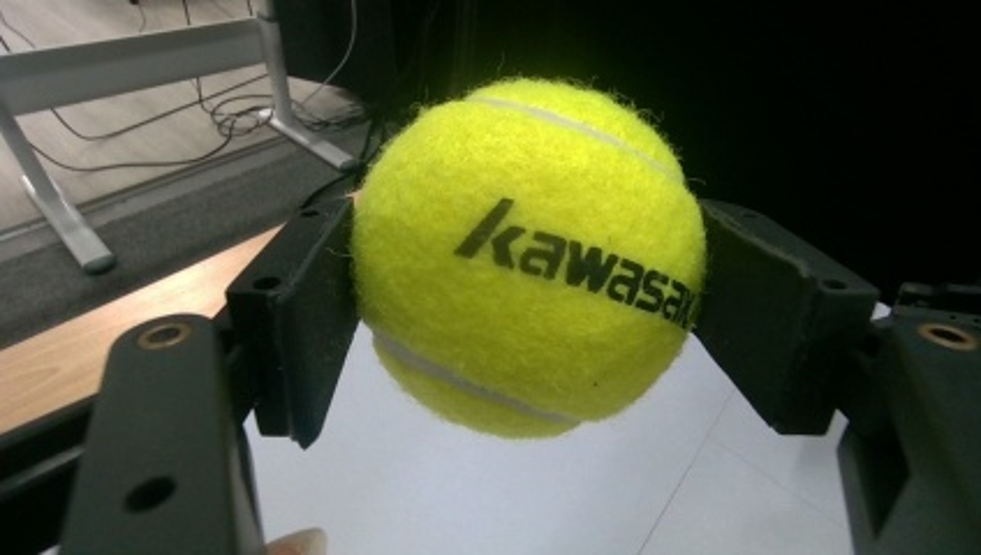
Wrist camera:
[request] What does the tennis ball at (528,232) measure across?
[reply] My estimate is 6 cm.
